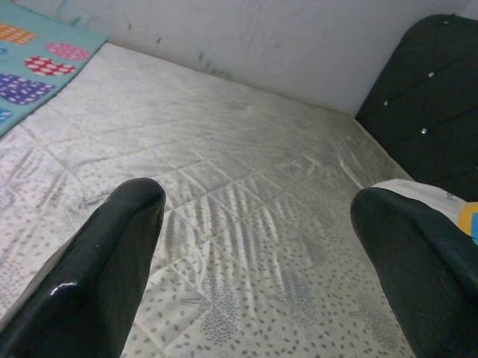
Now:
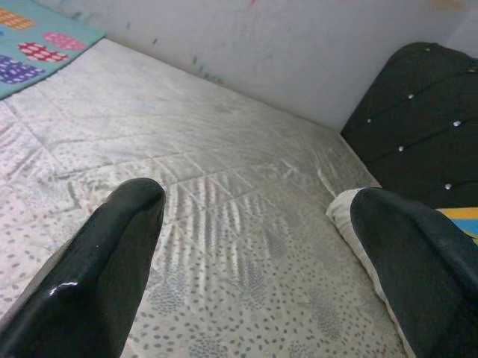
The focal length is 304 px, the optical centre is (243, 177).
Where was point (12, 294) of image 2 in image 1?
hidden
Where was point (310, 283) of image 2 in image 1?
[356, 289]
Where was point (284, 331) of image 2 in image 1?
[341, 347]
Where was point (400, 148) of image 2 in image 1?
[423, 131]
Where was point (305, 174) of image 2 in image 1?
[328, 168]
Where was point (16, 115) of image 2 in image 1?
[34, 139]
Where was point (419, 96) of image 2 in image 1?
[440, 74]
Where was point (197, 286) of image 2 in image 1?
[247, 307]
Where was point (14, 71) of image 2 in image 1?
[25, 91]
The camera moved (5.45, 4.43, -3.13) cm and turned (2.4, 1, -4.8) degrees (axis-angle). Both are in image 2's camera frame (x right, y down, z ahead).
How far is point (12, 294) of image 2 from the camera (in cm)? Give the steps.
In image 1: hidden, so can't triangulate
Depth by eye ≈ 37.1 cm
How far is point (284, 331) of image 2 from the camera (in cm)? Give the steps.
In image 1: (341, 347)
Lens distortion: small
Corrected for the turn = (341, 347) rotated by (-2.4, -1, 4.8) degrees = (322, 371)
Disparity in y = 371 − 331 = 40 px
Pixels from centre = 371 − 177 = 194 px
Depth = (focal length × move down − pixels from centre × move ahead) / disparity = (304 × 4.43 − 194 × (-3.13)) / 40 = (1346.72 − (-607.22)) / 40 = 1953.94 / 40 = 48.8 cm
